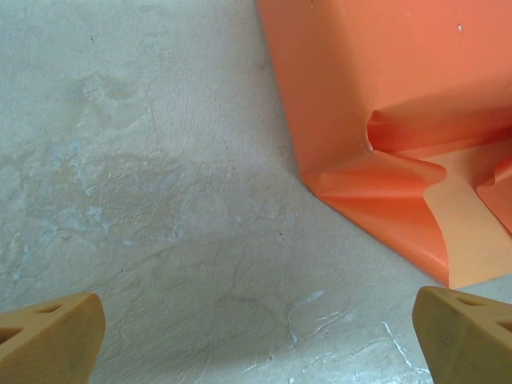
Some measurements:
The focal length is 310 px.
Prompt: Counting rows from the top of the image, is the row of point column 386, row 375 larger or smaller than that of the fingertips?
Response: The row number is larger for point column 386, row 375.

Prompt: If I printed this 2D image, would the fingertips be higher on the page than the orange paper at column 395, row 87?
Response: No.

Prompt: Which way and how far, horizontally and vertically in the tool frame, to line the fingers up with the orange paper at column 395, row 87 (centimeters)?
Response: It's 4.0 centimeters right and 5.9 centimeters up.

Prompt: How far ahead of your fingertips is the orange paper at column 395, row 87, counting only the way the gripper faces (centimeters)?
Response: Something like 2.4 centimeters.

